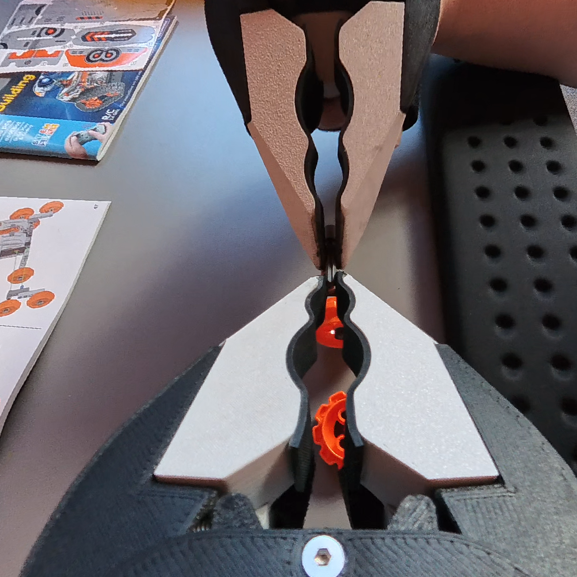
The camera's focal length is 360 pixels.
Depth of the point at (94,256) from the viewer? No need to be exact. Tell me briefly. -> Close to 0.27 meters.
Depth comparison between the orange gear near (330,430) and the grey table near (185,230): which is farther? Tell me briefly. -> The grey table sits farther back.
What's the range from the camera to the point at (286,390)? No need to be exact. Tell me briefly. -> I'd estimate 0.08 meters.
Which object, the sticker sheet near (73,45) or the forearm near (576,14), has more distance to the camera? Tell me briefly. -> The more distant is the sticker sheet.
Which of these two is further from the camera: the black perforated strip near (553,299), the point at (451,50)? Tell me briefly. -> The point at (451,50) is more distant.
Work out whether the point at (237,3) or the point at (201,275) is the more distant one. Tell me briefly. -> It would be the point at (201,275).
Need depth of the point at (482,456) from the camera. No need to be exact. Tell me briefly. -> It's 0.06 meters away.
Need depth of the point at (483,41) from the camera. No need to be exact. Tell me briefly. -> About 0.23 meters.
